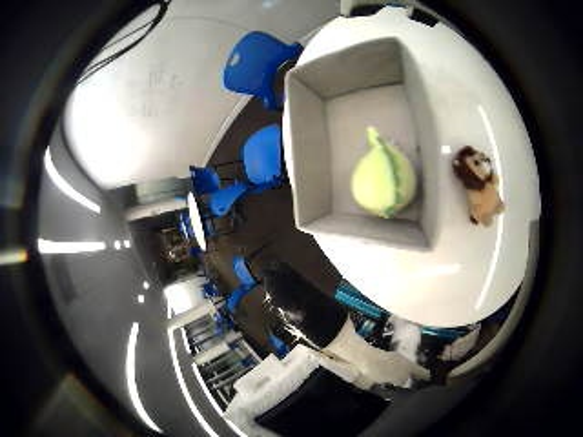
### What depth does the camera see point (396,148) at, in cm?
It's about 18.9 centimetres away.

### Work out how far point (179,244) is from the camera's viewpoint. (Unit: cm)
It's about 561.3 centimetres away.

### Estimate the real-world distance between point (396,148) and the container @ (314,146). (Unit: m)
The distance is about 0.167 metres.

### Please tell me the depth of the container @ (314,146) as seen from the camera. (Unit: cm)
About 28.2 centimetres from the camera.

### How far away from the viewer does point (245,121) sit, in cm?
That's 183.4 centimetres.

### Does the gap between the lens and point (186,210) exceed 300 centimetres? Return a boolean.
True

